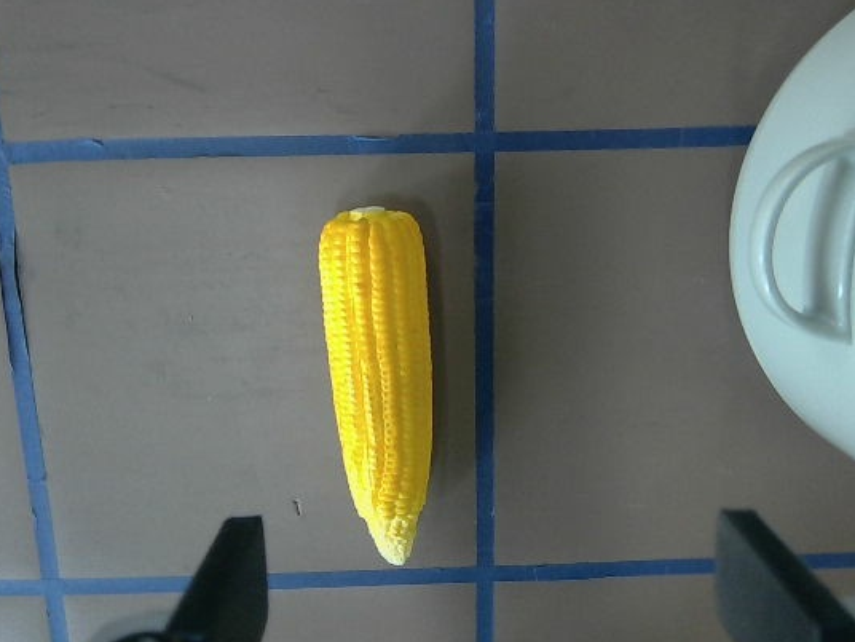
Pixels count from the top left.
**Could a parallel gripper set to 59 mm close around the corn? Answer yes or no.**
Yes.

